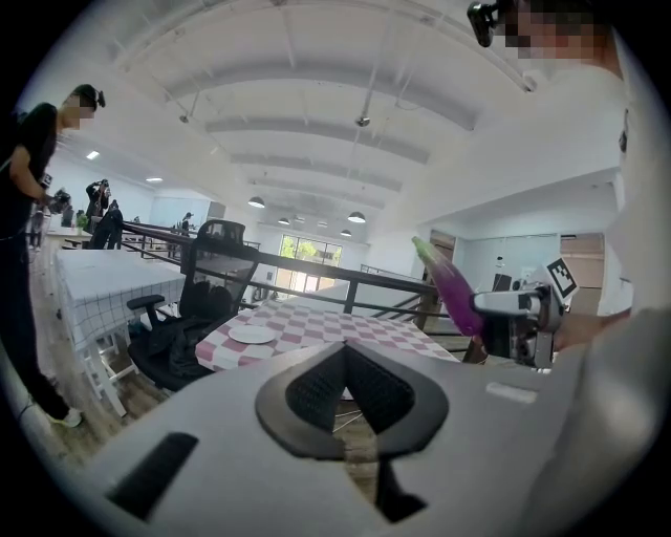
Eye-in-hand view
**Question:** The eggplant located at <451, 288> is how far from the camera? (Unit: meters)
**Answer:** 0.184 m

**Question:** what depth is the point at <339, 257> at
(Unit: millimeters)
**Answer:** 6266 mm

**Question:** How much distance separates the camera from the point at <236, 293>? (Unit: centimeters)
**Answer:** 85.6 cm

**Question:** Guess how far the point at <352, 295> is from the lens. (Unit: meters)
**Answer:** 1.135 m

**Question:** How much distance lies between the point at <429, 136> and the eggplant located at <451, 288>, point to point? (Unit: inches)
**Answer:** 150.9 in

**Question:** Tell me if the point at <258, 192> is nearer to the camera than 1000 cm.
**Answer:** yes

